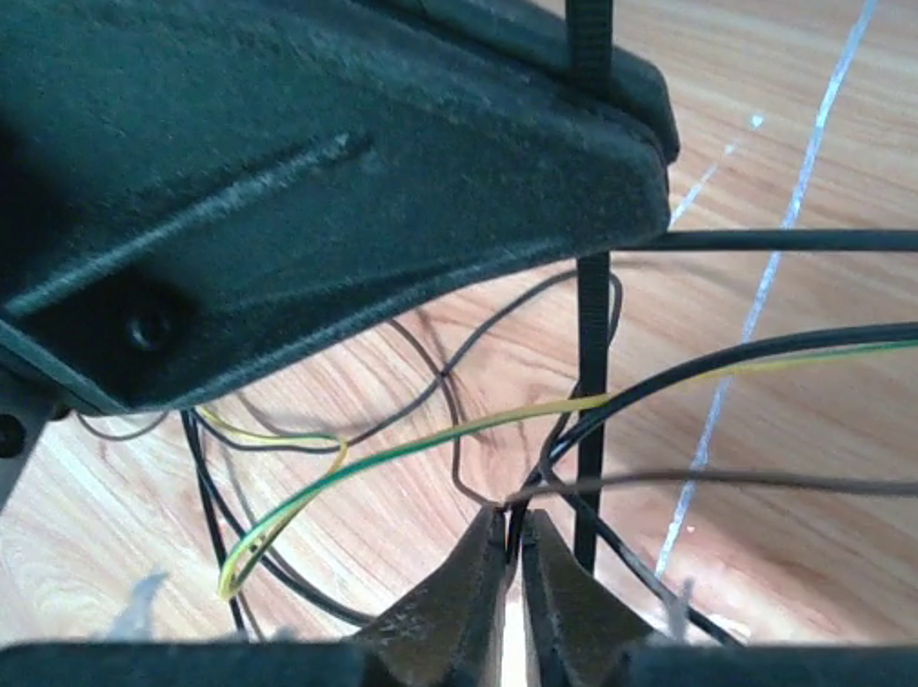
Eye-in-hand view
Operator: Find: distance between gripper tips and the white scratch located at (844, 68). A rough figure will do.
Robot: approximately 12 centimetres
